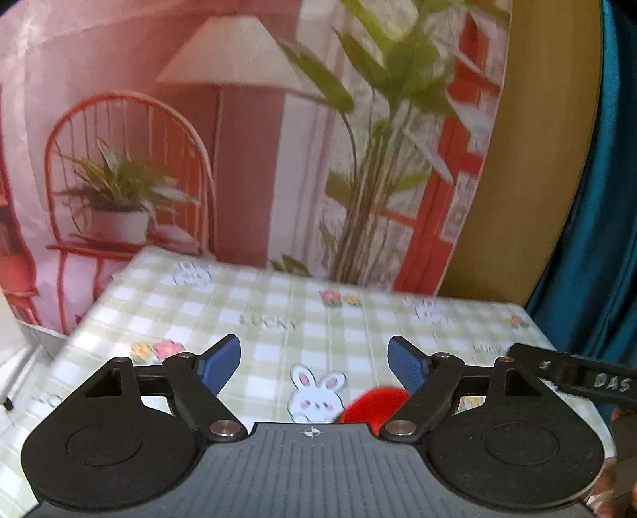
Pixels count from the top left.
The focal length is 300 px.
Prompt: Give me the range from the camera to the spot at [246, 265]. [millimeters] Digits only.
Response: 608

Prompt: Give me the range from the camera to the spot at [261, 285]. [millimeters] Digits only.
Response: 523

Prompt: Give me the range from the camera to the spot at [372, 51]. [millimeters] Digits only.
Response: 378

